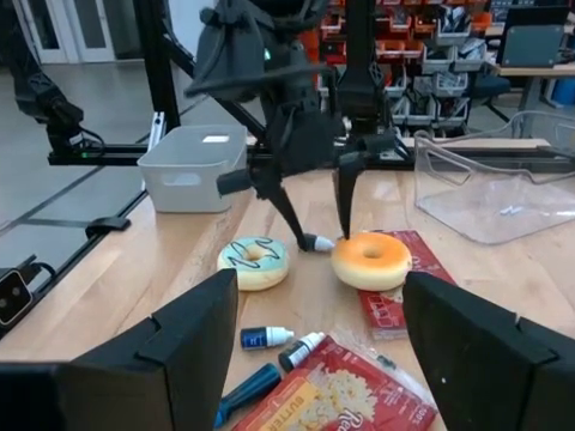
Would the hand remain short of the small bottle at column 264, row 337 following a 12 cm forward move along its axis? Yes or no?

yes

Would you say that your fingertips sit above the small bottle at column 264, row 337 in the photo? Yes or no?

yes

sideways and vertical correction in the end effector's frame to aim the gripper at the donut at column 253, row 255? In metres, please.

left: 0.042 m, down: 0.139 m

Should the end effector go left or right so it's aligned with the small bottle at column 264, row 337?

left

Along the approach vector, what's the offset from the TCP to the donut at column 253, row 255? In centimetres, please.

30.3 cm

